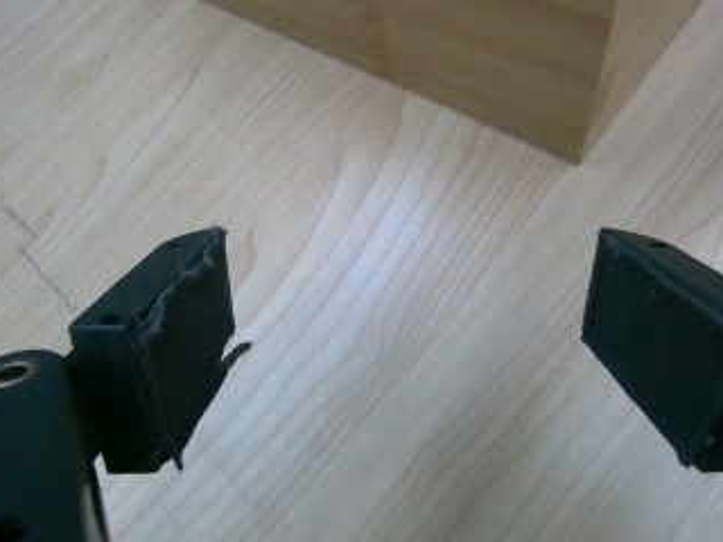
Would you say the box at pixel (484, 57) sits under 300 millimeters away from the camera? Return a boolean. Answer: True
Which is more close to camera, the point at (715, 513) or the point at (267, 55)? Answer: The point at (715, 513).
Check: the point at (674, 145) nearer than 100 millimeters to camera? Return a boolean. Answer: False
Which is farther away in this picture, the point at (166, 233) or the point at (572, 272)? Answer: The point at (166, 233).
